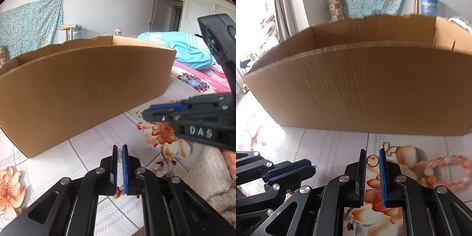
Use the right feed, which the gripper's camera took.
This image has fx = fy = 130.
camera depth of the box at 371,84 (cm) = 12
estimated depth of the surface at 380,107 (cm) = 14
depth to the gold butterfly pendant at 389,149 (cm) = 17
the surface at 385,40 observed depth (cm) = 26
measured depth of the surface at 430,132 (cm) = 16
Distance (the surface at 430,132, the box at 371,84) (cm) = 11
